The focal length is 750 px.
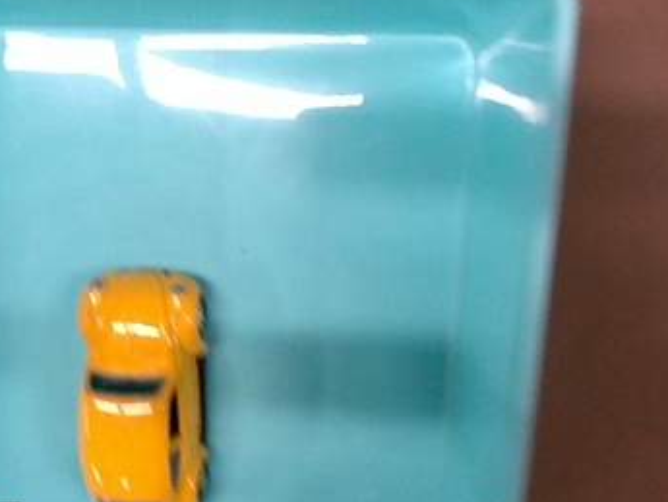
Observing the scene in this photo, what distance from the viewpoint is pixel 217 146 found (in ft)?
0.939

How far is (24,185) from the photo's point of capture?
0.293 m

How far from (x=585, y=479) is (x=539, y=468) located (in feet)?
0.061

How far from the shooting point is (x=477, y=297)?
27.0 cm

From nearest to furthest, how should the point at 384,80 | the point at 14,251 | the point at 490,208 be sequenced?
1. the point at 490,208
2. the point at 384,80
3. the point at 14,251

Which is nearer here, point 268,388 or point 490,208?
point 490,208

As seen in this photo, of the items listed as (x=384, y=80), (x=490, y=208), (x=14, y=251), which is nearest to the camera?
(x=490, y=208)

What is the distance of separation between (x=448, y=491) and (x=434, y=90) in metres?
0.158

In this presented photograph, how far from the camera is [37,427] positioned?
12.27 inches

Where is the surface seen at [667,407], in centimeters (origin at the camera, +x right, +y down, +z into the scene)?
(12.8, 6.1, 29.4)

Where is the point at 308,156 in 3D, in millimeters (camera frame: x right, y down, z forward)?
(-10, -36, 285)

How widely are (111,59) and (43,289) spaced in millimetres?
97

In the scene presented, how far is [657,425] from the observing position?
296 mm

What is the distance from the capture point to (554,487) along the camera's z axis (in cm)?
30.3

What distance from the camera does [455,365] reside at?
293mm

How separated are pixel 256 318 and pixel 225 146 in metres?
0.069

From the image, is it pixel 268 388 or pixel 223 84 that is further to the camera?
pixel 268 388

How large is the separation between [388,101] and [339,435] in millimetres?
133

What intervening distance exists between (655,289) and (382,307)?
0.335 feet

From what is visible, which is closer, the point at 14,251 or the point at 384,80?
the point at 384,80

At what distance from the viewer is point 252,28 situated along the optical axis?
0.272 meters

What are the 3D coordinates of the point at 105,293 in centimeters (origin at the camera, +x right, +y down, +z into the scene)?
(-8.6, 1.6, 27.9)

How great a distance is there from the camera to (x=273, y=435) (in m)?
0.306
